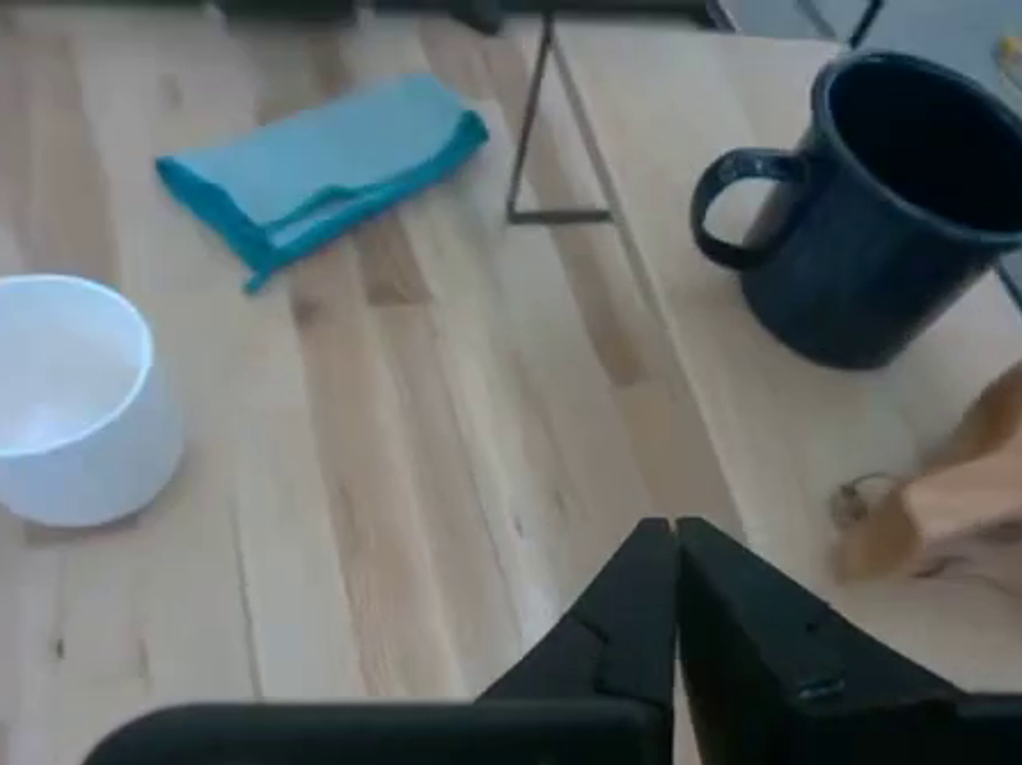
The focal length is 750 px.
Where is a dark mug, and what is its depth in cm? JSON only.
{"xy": [894, 202], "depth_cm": 24.8}
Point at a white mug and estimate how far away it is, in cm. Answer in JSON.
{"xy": [44, 397], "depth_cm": 35.7}
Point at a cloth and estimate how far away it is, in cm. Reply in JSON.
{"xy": [324, 166], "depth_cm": 47.9}
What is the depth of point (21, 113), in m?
0.459
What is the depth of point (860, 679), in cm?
6.1
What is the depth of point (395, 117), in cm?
51.5
